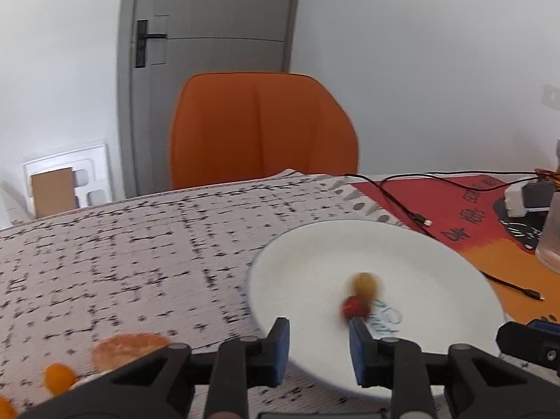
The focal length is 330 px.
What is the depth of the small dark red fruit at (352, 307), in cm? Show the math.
True span ≈ 2.3 cm
Edge pixels: (341, 310), (369, 304)
Span in pixels = √((369 - 341)² + (310 - 304)²) = 29 px
Distance from the camera = focal length × true span / span in pixels = 330 × 2.3 / 29 = 26.2 cm
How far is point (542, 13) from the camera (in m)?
0.49
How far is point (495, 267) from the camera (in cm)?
37.3
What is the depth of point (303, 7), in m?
1.30
